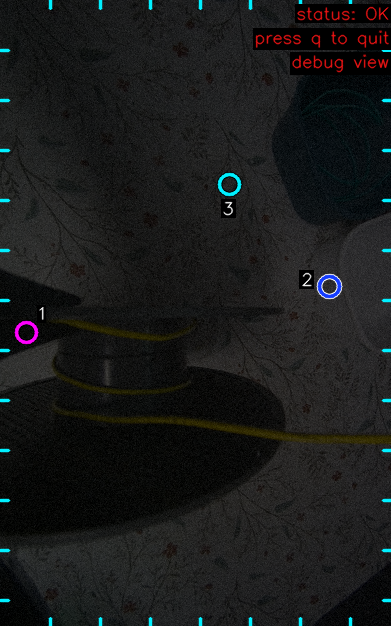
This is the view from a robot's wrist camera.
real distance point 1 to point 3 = 28.6 centimeters.
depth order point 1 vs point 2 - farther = Point 2.
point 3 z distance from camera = 28.1 centimeters.
